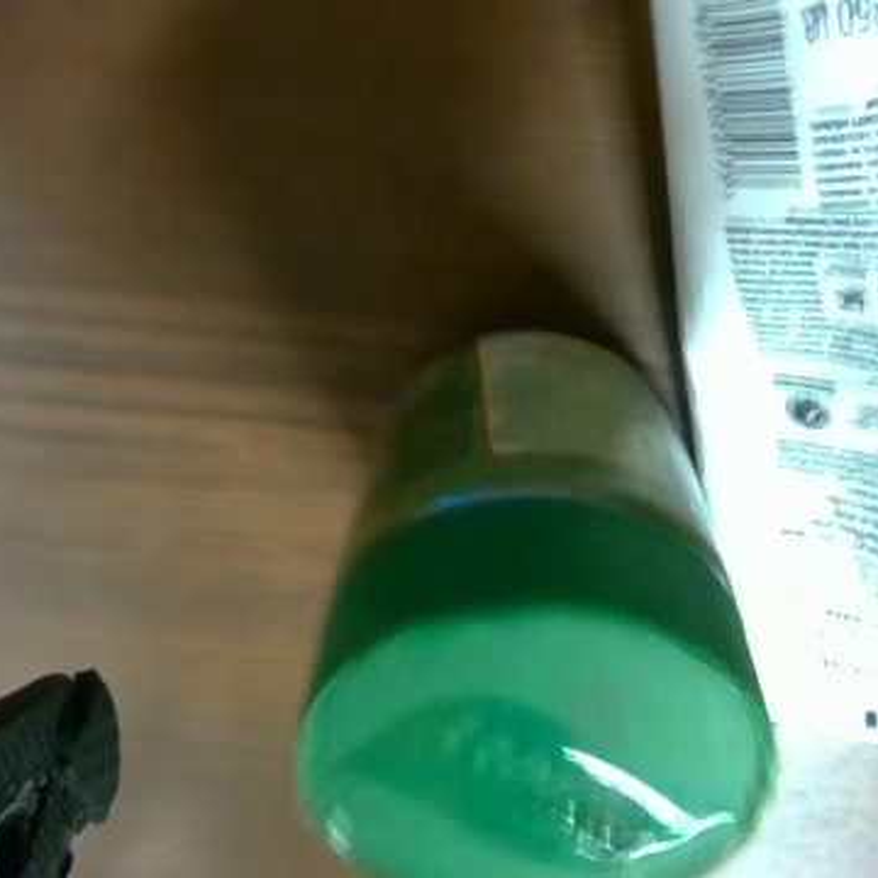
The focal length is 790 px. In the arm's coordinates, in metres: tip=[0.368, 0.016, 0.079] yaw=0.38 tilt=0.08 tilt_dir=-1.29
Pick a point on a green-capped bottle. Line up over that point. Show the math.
Green-capped bottle: pixel (537, 745)
Going straight down, the gripper lands at: (484, 725)
Error right in the picture ≈ 0.007 m
Error up in the picture ≈ -0.003 m
Picture right, in the arm's axes = (cos(yaw), sin(yaw)) = (cos(0.38), sin(0.38)) = (0.929, 0.371)
Picture up, in the arm's axes = (-sin(yaw), cos(yaw)) = (-0.371, 0.929)
Move = error right · picture right + error up · picture up = 0.007 · (0.929, 0.371) + (-0.003) · (-0.371, 0.929) = (0.008, 0.000) m
New position = tip + move = (0.368, 0.016) + (0.008, 0.000) = (0.376, 0.016) m
Distance to move = √(0.008² + 0.000²) = 0.008 m
Lined up already (within 0.02 m)? 0.008 < 0.02, so yes
